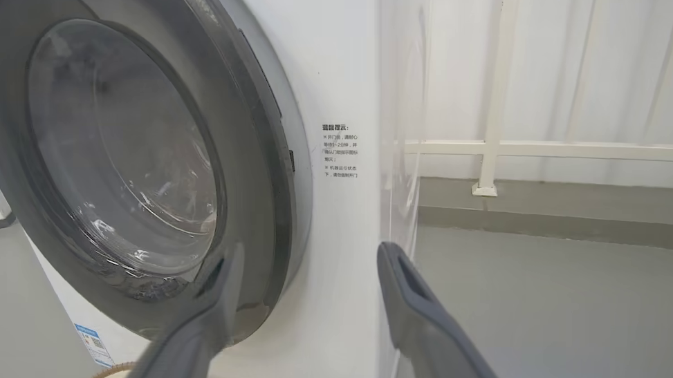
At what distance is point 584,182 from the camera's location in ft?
3.384

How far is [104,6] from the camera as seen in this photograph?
0.247 m

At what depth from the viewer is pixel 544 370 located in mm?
580

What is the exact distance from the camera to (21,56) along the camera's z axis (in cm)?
31.6

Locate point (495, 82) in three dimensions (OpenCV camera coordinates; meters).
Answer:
(0.389, -0.262, 0.880)

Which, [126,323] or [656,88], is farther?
[656,88]

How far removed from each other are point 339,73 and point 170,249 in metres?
0.301

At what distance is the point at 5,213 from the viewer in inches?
46.01

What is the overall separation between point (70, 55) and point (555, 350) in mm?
833

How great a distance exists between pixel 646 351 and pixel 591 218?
0.362 m

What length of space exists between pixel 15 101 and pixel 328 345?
45.4 centimetres

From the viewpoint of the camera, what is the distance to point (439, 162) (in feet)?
3.435

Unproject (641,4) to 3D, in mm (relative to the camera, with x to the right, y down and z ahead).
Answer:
(677, -410, 794)

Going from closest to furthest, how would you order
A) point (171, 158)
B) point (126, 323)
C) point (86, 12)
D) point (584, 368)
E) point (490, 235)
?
point (86, 12) → point (171, 158) → point (126, 323) → point (584, 368) → point (490, 235)

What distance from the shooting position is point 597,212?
2.958 feet

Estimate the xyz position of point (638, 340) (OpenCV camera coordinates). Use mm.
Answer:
(528, 266, 621)

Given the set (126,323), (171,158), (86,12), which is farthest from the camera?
(126,323)

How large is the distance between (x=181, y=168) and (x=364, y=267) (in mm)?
213

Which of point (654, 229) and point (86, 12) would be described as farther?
point (654, 229)

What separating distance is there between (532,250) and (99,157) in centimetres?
93.1

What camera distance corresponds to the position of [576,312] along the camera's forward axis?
2.269ft

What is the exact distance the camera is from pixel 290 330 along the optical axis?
0.372m

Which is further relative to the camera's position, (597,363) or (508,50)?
(508,50)
